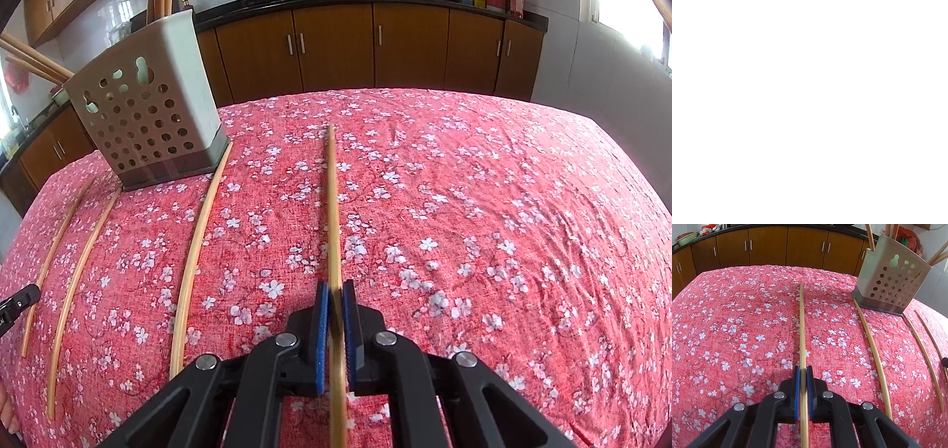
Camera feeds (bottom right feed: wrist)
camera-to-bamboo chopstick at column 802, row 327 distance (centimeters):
16.6
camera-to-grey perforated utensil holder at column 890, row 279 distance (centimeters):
18.0
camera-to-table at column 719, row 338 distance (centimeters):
14.0
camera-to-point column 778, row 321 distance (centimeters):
17.4
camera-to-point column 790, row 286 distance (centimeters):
23.9
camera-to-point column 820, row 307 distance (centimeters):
20.8
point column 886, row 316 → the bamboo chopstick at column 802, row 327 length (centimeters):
18.3
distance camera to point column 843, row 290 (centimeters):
26.3
